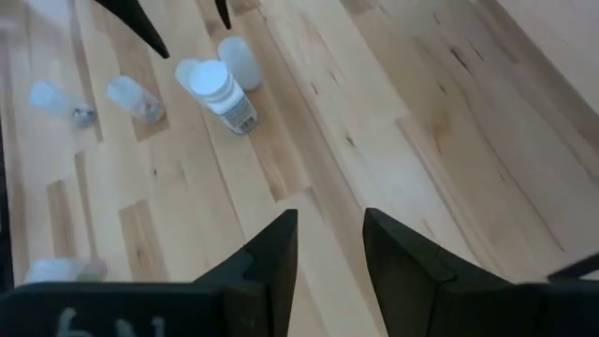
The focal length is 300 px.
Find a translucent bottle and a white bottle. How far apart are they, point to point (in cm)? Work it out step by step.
Translucent bottle: at (51, 98), depth ≈ 34.8 cm
White bottle: at (215, 87), depth ≈ 28.3 cm
Offset in the image plane ≈ 21.1 cm
Depth offset = 34.8 − 28.3 = 6.5 cm
Total distance = √(offset in the image plane² + depth offset²) = √(21.1² + 6.5²) = 22.1 cm
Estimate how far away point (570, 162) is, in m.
0.29
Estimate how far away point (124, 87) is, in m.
0.33
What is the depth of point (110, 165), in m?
0.38
